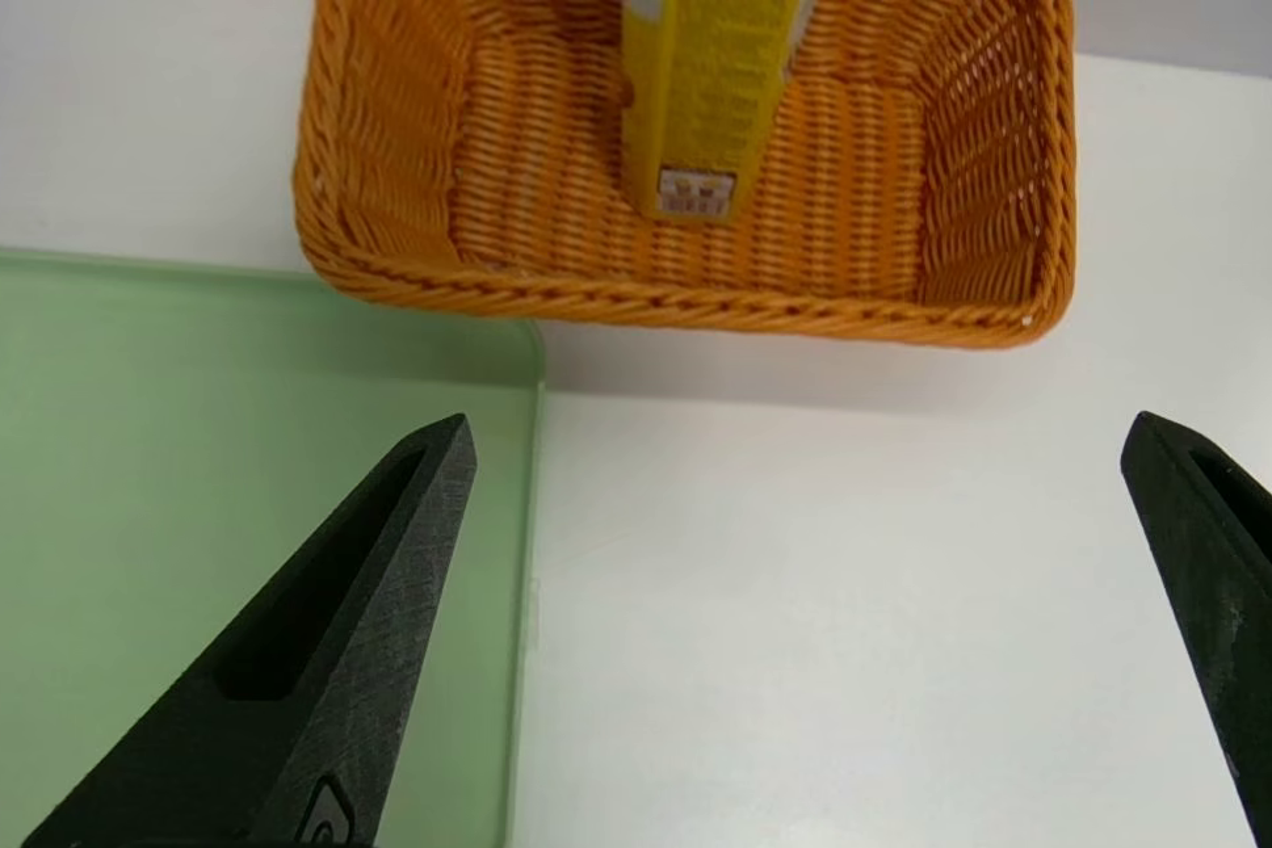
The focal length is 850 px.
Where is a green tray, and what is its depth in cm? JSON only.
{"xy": [139, 525], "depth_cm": 35.9}
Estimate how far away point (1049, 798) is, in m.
0.39
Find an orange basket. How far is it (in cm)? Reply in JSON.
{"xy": [689, 296], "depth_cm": 31.6}
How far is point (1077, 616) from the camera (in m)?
0.41
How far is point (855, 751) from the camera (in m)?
0.38
